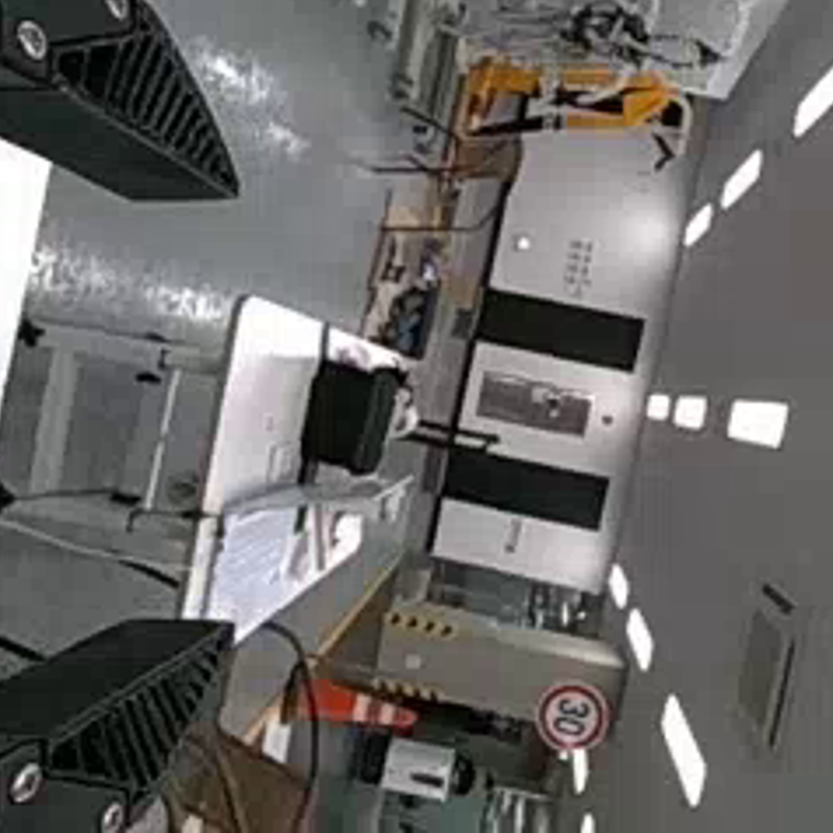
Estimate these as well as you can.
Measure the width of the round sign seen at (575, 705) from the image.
Close to 44.9 centimetres.

